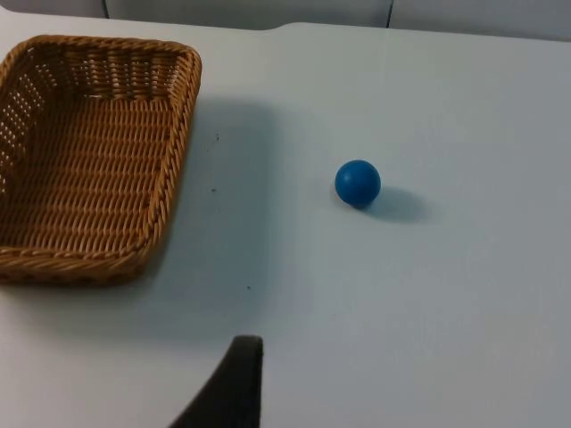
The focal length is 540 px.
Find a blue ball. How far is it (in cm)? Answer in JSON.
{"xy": [357, 183], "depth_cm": 48.9}
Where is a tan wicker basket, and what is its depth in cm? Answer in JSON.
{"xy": [90, 152], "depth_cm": 52.8}
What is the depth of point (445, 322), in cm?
43.8
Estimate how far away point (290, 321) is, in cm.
43.1
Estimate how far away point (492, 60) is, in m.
0.661
